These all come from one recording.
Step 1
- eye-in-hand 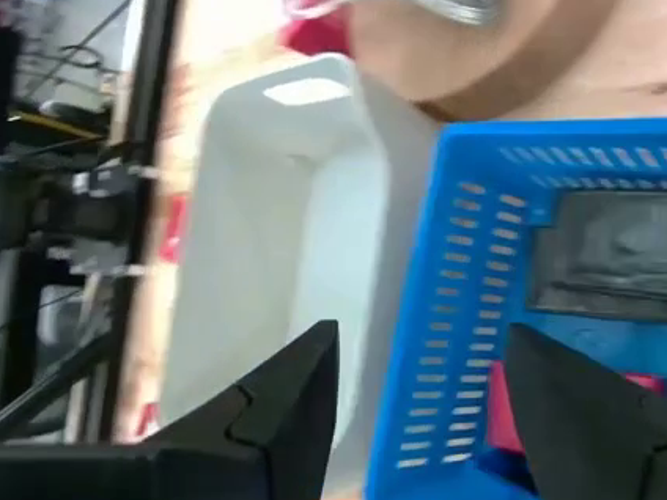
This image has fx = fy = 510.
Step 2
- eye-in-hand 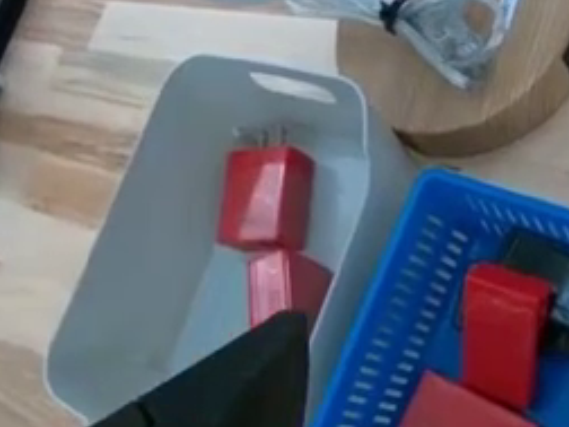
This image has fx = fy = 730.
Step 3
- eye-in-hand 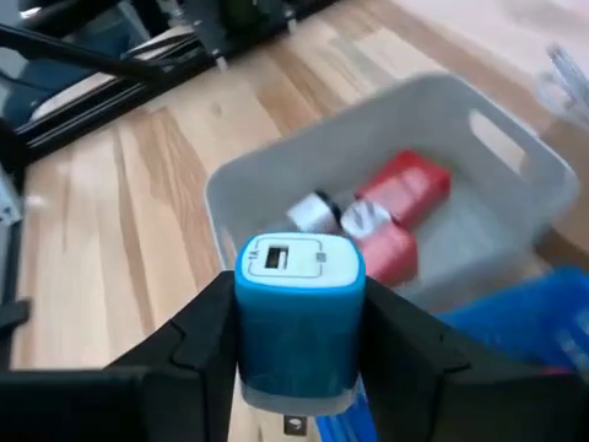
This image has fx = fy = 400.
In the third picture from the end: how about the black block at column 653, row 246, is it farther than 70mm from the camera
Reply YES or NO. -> YES.
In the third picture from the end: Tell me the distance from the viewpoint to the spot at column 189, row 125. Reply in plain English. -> About 545mm from the camera.
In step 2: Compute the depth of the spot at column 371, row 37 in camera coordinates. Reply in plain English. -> Maybe 406mm.
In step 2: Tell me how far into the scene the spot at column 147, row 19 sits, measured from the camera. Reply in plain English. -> Somewhere near 589mm.
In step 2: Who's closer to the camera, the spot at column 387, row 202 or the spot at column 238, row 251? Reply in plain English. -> Should be the spot at column 387, row 202.
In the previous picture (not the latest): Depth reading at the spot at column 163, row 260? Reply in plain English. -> Close to 442mm.
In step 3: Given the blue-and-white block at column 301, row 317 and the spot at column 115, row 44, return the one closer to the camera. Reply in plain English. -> The blue-and-white block at column 301, row 317 is closest.
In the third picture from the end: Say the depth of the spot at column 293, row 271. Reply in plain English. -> The depth is 340mm.
